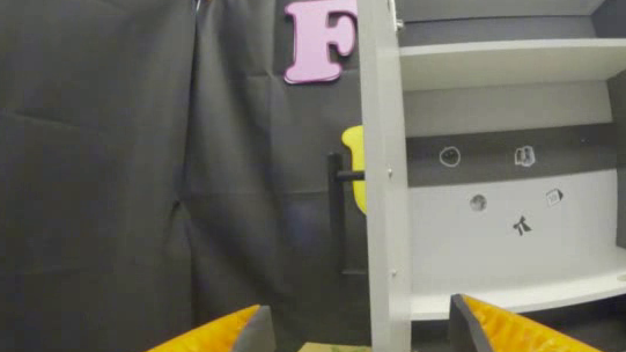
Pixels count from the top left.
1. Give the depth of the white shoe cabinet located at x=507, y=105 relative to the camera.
Approximately 73.3 centimetres
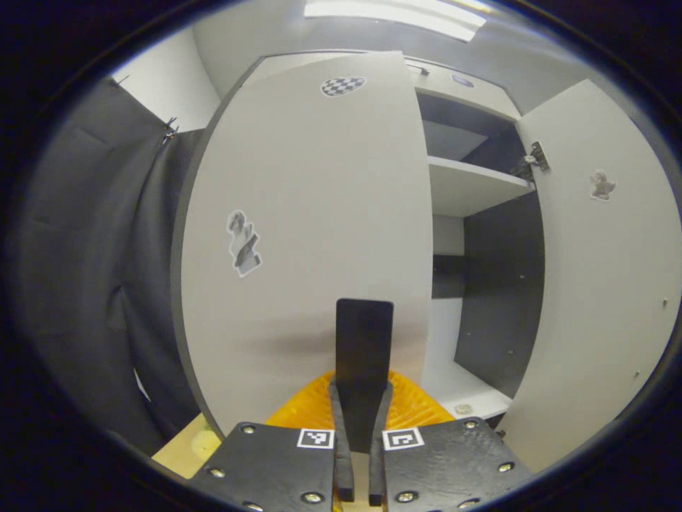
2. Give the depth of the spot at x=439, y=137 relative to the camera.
Approximately 42.0 centimetres
